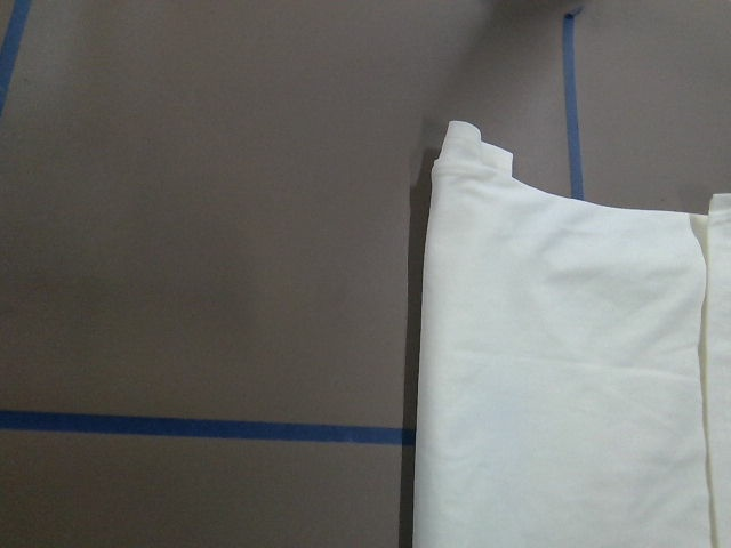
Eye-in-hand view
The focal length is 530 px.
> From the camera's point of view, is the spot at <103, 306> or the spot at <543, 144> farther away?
the spot at <543, 144>
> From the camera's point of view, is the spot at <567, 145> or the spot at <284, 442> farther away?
the spot at <567, 145>
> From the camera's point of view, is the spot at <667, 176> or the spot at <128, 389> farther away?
the spot at <667, 176>
